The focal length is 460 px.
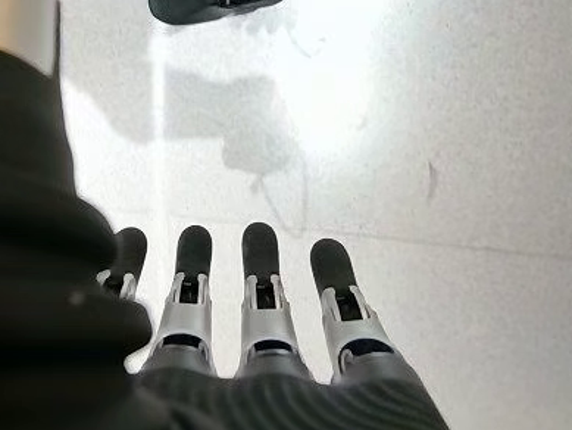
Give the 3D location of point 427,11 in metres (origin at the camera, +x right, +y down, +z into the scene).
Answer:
(0.165, -0.244, 0.567)

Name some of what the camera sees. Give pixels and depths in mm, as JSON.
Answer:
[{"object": "floor", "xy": [537, 90], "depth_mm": 600}]

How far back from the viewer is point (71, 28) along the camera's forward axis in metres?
0.568

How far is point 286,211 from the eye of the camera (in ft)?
2.169

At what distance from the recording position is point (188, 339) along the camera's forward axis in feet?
0.328

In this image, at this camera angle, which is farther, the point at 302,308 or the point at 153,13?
the point at 302,308

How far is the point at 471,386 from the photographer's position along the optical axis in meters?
0.747

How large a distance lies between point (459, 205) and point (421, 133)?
10.8cm

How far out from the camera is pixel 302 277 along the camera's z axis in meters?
0.696

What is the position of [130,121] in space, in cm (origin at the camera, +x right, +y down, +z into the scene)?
(-21.9, -12.9, 61.4)

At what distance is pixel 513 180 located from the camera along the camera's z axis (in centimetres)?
64.0

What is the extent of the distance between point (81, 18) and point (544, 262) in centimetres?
68.0

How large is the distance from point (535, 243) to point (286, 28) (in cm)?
41.7

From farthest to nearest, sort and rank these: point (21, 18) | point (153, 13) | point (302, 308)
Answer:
point (302, 308), point (153, 13), point (21, 18)

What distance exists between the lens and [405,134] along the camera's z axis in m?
0.620

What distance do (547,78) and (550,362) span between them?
0.379m

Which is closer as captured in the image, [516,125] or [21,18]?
[21,18]

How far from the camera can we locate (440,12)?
22.34 inches
